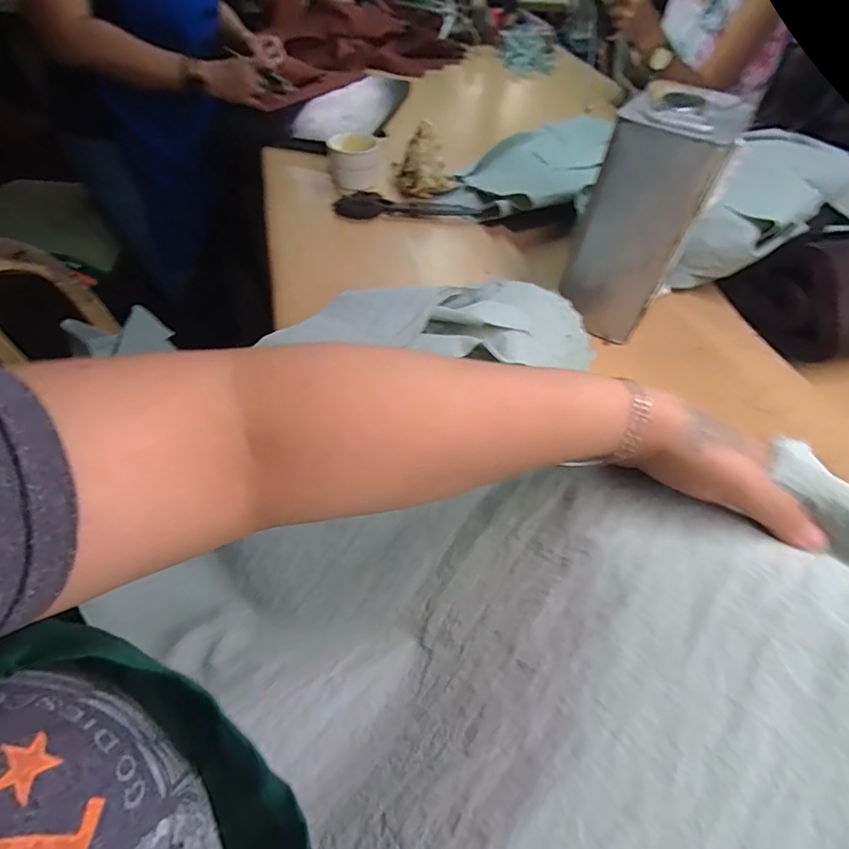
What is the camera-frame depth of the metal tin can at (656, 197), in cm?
55.5
